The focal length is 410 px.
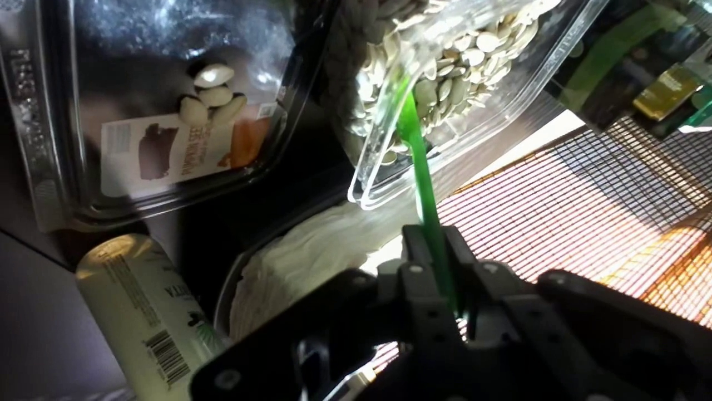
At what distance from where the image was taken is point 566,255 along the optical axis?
56.81 inches

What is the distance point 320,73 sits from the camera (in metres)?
0.236

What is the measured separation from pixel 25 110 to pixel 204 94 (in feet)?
0.222

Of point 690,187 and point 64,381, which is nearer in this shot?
point 64,381

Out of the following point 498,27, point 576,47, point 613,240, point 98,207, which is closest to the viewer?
point 98,207

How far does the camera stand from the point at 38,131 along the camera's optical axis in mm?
157

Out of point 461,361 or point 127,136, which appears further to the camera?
point 127,136

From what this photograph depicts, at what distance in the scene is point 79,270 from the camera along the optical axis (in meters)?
0.230

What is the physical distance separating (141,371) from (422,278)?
0.536 ft

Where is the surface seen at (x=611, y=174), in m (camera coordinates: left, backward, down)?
(-0.996, -1.613, -0.116)

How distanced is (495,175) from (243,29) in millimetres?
1433

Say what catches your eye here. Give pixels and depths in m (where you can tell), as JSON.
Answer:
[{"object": "clear plastic container", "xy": [368, 191]}, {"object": "bottle", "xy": [139, 312], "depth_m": 0.214}, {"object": "green spoon", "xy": [424, 172]}, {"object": "clear lid", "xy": [167, 200]}]

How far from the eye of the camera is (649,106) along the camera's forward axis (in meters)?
0.452

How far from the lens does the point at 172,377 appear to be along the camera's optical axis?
0.659ft

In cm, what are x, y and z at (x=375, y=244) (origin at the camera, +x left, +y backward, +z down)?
(-1.3, -33.7, 3.4)

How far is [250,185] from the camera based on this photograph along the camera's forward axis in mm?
278

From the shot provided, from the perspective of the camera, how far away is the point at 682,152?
174.7cm

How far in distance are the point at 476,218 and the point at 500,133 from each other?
800 mm
